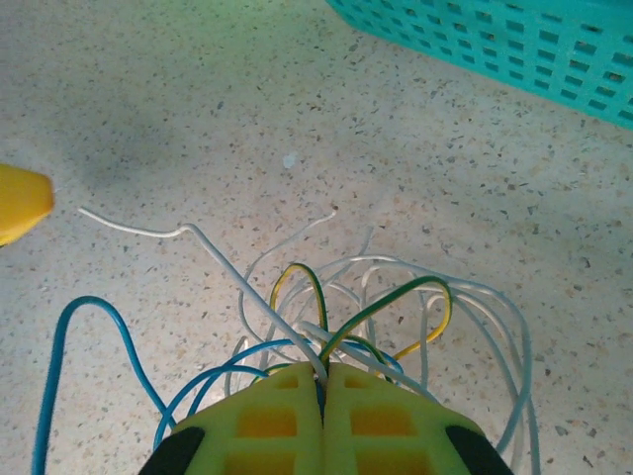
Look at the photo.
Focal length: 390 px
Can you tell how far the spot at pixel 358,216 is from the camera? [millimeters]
Its depth is about 189 millimeters.

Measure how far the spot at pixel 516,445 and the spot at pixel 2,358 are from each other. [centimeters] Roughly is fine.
Somewhere around 31 centimeters.

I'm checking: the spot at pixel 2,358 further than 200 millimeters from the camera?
Yes.

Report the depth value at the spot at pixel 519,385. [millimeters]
The camera is 152 millimeters from the spot at pixel 519,385.

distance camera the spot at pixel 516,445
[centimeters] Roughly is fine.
Approximately 15 centimeters.

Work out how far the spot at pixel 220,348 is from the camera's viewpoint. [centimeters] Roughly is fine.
20 centimeters, roughly.

